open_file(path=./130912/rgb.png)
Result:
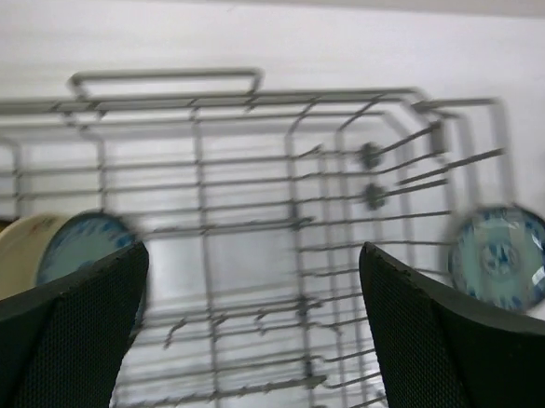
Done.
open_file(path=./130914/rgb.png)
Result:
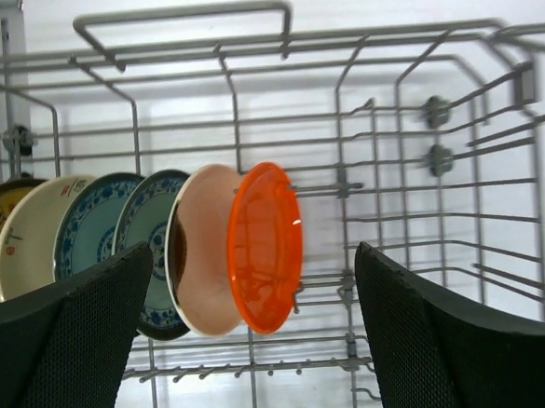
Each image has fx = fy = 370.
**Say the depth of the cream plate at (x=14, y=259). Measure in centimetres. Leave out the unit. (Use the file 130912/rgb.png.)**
30.7

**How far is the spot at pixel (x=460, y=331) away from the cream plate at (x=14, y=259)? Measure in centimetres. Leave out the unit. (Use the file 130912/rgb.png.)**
35.2

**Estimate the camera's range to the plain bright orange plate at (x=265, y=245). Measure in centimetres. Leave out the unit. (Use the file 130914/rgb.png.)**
34.5

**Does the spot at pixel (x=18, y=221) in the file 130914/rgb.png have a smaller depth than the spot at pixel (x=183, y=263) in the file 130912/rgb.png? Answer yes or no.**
yes

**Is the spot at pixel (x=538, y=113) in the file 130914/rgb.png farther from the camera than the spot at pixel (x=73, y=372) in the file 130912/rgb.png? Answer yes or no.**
yes

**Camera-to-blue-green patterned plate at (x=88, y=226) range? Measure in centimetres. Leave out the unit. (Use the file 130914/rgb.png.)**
30.4

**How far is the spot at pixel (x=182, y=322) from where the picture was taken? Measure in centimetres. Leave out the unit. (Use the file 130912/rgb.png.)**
42.8

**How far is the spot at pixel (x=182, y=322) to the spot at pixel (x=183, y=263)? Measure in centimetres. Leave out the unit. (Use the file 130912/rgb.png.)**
7.0

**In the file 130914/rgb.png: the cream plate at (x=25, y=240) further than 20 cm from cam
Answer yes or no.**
yes

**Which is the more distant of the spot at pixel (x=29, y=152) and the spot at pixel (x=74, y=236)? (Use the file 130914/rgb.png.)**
spot at pixel (x=29, y=152)

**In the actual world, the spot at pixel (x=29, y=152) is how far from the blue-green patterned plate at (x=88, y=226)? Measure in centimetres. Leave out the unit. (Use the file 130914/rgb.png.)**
17.1

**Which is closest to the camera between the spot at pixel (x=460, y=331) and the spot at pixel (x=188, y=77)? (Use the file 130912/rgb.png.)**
spot at pixel (x=460, y=331)

